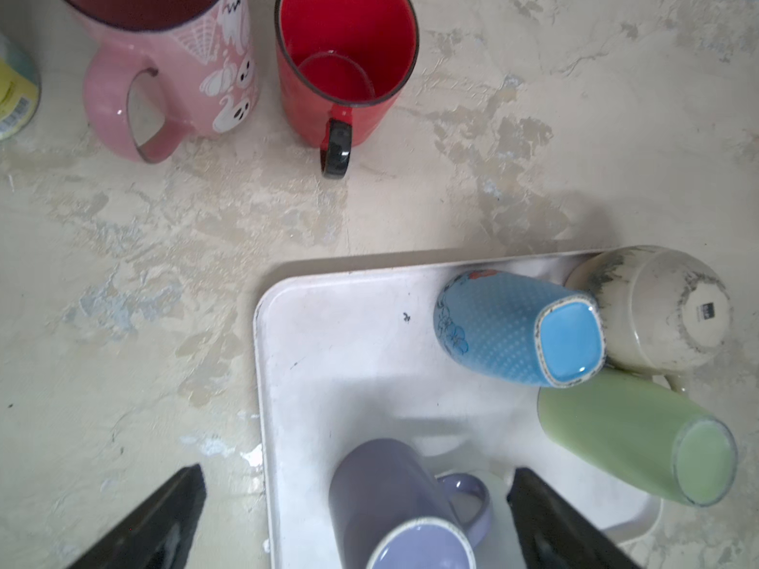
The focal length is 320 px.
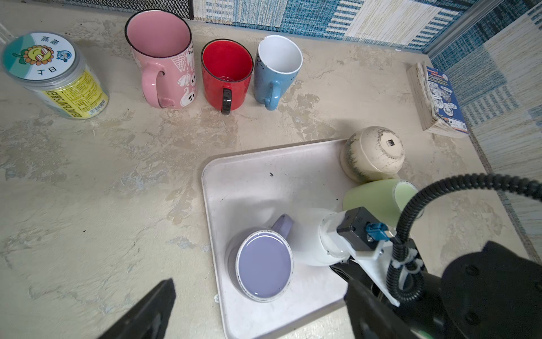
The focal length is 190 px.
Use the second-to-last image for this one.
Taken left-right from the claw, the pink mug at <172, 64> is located 9.0 centimeters left.
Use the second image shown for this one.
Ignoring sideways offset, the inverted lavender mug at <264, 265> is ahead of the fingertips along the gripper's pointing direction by 9.1 centimeters.
